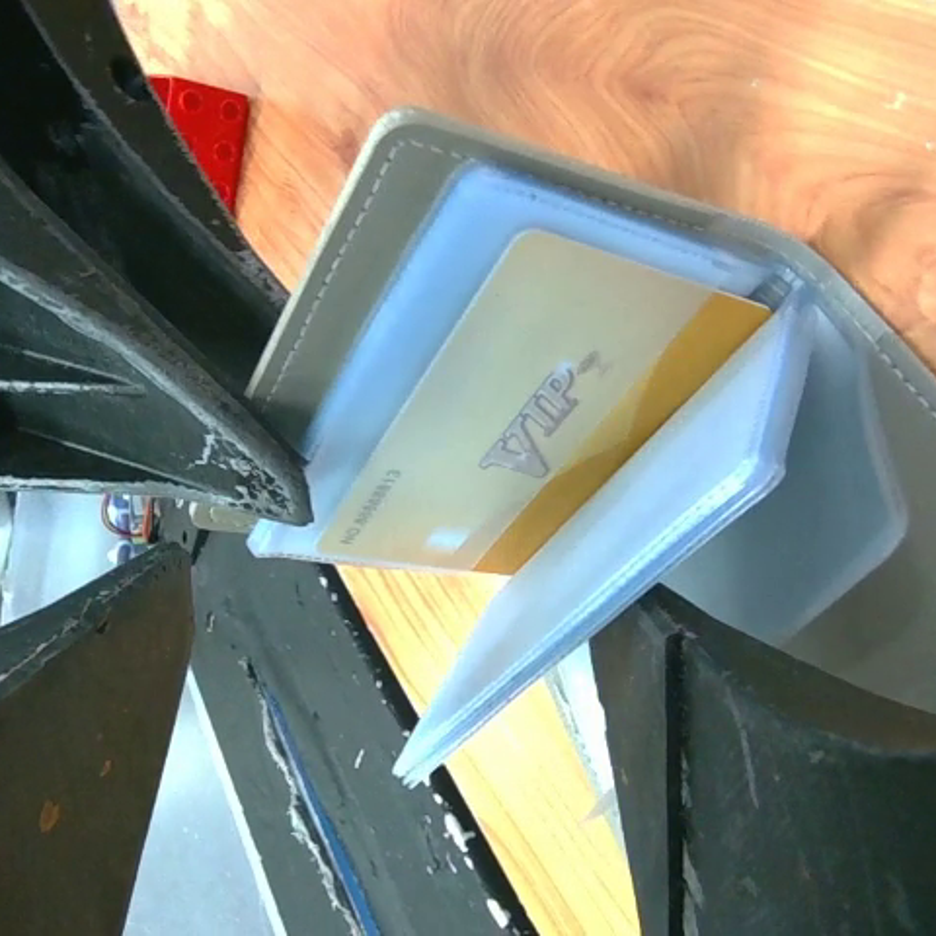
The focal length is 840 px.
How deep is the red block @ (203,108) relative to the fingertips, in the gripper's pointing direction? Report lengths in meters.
0.242
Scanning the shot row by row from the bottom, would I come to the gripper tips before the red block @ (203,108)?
yes
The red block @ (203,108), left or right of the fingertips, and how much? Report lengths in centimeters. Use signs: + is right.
-8.3
